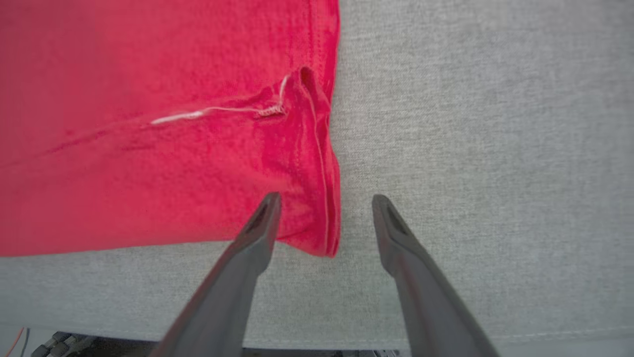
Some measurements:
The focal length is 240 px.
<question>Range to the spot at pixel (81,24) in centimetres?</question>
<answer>13.4 cm</answer>
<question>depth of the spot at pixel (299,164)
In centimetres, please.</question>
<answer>12.1 cm</answer>
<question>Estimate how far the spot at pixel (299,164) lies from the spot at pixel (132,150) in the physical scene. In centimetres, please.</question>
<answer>9.6 cm</answer>
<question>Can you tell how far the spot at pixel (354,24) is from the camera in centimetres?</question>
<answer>12.0 cm</answer>
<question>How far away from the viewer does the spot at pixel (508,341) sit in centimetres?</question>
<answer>11.7 cm</answer>
